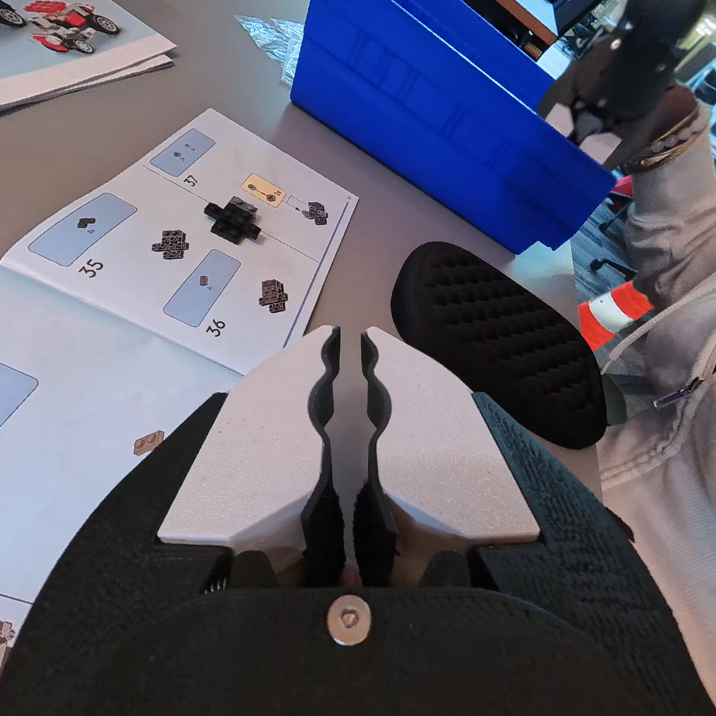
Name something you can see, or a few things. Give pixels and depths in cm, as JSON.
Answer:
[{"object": "grey table", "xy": [204, 5], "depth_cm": 35.9}, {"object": "blue bin", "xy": [429, 103], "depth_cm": 30.5}, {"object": "grey sleeve", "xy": [683, 220], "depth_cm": 38.9}, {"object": "open instruction booklet", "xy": [135, 298], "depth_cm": 17.4}, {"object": "small black lego assembly", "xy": [233, 220], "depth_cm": 22.2}]

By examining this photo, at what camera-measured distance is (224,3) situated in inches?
15.04

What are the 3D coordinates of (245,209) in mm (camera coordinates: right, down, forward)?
(-68, -91, 231)

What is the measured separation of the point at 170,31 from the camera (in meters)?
0.306

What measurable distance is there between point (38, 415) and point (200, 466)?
0.101 m

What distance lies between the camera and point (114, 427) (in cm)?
14.3

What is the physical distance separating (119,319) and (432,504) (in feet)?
0.521

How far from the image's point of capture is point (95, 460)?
135 mm

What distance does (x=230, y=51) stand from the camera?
336 millimetres

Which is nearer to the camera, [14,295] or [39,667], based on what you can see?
[39,667]

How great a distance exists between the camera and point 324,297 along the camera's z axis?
23.3cm

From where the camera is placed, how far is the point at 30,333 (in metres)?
0.146

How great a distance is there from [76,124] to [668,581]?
0.418 meters

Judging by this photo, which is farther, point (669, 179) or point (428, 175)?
point (669, 179)

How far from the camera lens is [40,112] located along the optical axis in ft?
0.671

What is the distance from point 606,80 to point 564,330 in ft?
0.702

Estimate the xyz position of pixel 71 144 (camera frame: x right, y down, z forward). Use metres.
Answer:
(-0.155, -0.115, 0.203)

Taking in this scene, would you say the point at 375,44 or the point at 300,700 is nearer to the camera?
the point at 300,700
